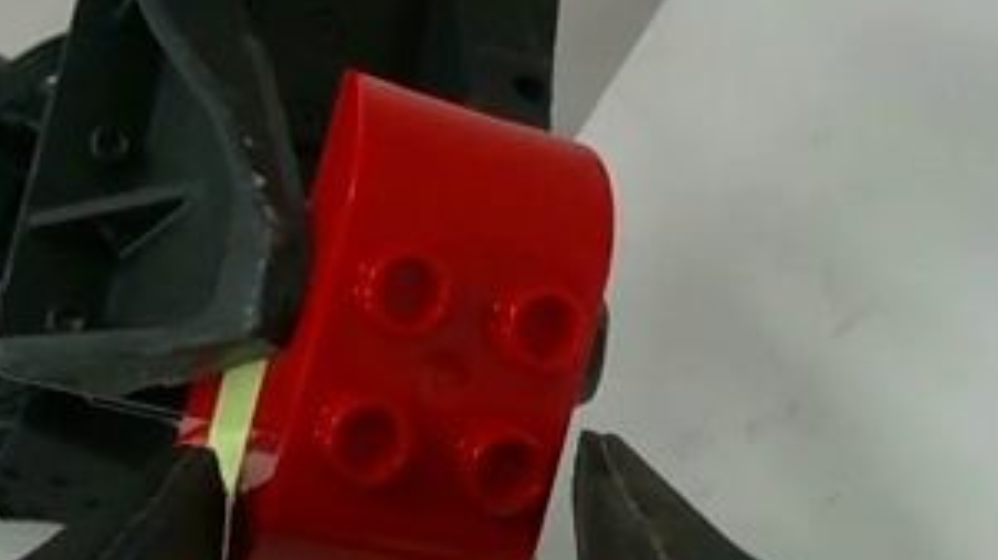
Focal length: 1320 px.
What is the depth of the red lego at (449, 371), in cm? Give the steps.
Real span ≈ 2.9 cm
Edge pixels: (296, 330), (571, 404)
Span in pixels = sqrt((571 - 296)^2 + (404 - 330)^2) = 285 px
Depth = focal length * real span / span in pixels = 1320 * 2.9 / 285 = 13.4 cm
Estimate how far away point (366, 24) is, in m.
0.243
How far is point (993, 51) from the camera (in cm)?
44.3
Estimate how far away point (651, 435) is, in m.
0.523
